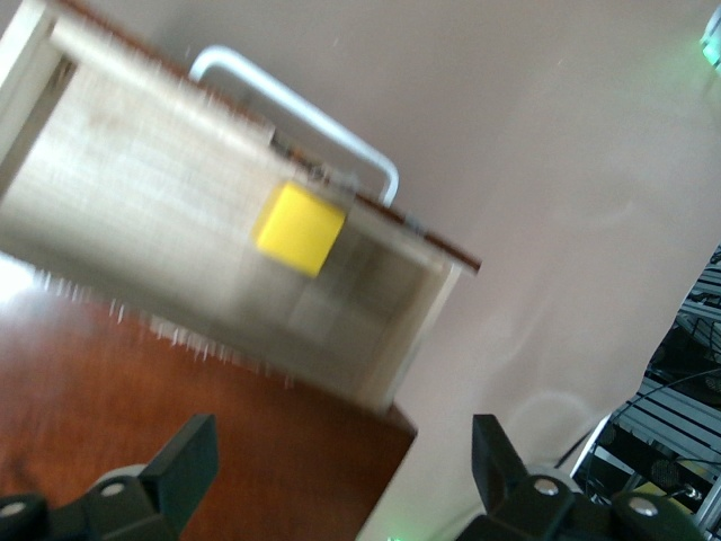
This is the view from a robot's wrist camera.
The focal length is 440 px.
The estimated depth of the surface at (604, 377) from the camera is 68.8 centimetres.
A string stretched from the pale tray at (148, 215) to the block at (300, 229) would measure 12.6 centimetres.
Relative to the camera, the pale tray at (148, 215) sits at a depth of 34.6 centimetres.
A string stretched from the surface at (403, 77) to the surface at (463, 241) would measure 20.6 centimetres.
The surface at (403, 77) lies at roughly 47.8 centimetres from the camera.
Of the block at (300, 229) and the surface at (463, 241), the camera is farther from the surface at (463, 241).
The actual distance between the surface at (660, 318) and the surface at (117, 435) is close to 77.3 centimetres.
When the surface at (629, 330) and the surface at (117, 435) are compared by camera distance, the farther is the surface at (629, 330).
